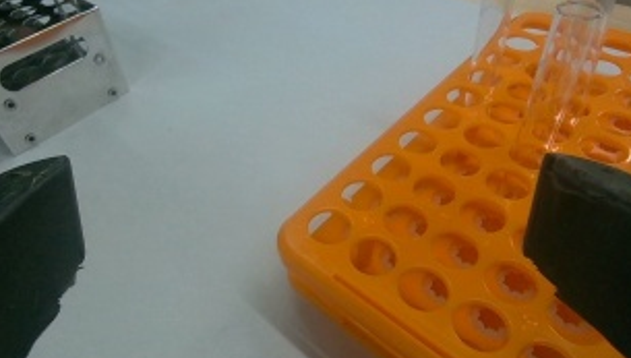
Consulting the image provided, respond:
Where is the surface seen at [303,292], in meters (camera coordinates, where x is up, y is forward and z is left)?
(-0.052, 0.205, 0.006)

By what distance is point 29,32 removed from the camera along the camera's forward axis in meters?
0.283

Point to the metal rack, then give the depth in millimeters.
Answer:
(40, 71), 295 millimeters

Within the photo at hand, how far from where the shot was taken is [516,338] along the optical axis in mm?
158

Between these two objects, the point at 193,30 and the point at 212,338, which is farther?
the point at 193,30

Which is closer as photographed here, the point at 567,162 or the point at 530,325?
the point at 567,162

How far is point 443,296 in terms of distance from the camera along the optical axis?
17.2cm

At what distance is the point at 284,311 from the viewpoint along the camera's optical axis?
0.218m

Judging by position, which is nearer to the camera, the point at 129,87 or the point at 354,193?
the point at 354,193

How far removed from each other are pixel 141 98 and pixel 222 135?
8.8 centimetres

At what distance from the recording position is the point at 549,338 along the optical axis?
0.516ft

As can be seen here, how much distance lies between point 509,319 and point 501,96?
12.9 cm

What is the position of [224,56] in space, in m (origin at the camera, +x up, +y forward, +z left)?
(0.106, 0.385, 0.080)

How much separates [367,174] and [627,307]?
0.470 ft

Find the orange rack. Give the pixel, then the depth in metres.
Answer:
[472, 267], 0.177 metres

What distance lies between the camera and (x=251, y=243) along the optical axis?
247 mm

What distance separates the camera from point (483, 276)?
17.4 centimetres

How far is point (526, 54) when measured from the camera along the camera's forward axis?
27.3 centimetres

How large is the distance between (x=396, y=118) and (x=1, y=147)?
0.290m
